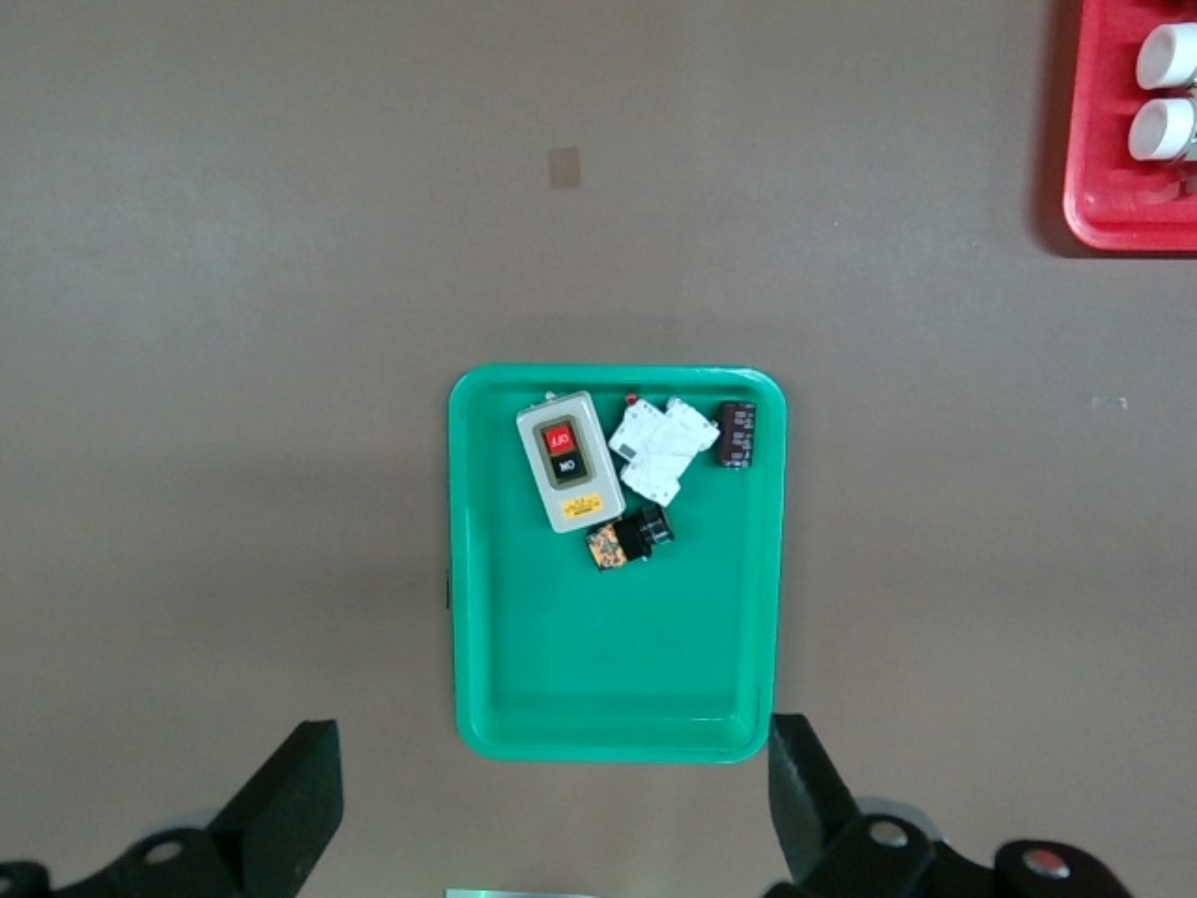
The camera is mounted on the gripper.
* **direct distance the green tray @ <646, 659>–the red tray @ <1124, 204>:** 521 mm
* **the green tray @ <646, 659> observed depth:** 621 mm
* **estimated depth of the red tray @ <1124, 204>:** 551 mm
